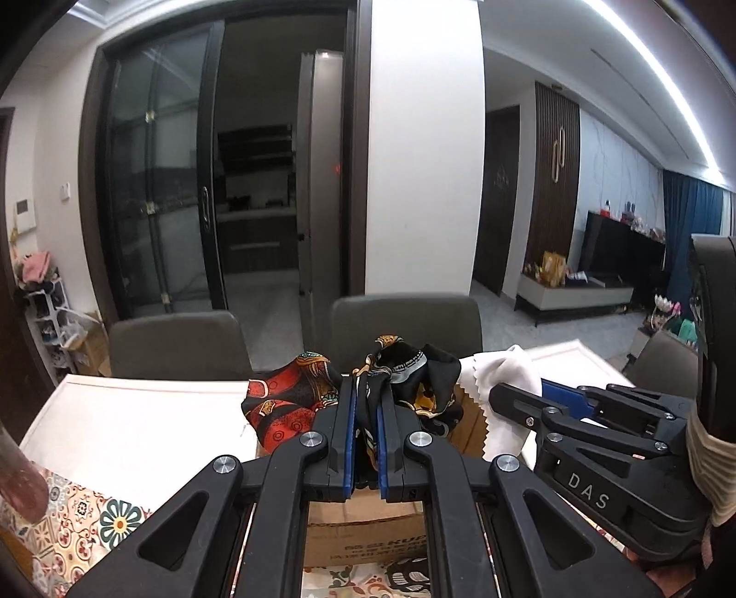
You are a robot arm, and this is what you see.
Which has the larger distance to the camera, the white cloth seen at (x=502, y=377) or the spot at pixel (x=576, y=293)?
The spot at pixel (x=576, y=293), it's more distant.

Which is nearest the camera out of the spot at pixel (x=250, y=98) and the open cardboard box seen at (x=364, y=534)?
Closer: the open cardboard box seen at (x=364, y=534)

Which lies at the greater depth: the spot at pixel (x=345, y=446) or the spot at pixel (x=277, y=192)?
The spot at pixel (x=277, y=192) lies farther out.

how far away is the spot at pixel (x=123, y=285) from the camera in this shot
The camera is 120cm from the spot at pixel (x=123, y=285).

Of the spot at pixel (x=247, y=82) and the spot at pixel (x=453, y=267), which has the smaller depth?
Pretty sure it's the spot at pixel (x=453, y=267).

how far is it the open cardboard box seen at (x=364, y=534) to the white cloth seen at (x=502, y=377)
About 15cm.

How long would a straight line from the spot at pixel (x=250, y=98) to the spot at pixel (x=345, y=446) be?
They're about 356cm apart.

